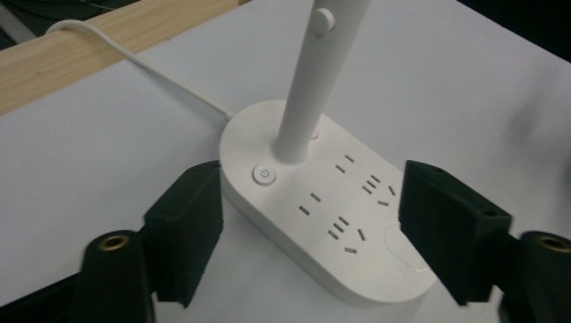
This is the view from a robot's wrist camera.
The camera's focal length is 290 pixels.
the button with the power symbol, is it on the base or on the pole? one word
Base

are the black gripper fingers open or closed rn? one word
Open

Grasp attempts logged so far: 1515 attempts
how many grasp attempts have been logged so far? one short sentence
1515 grasp attempts have been logged so far.

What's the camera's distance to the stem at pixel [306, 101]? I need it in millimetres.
157 mm.

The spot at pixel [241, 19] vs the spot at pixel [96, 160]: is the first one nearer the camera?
No.

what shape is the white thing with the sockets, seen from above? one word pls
Oval

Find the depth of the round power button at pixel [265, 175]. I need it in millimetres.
200 mm.

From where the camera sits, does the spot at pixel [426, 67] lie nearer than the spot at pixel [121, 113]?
No.

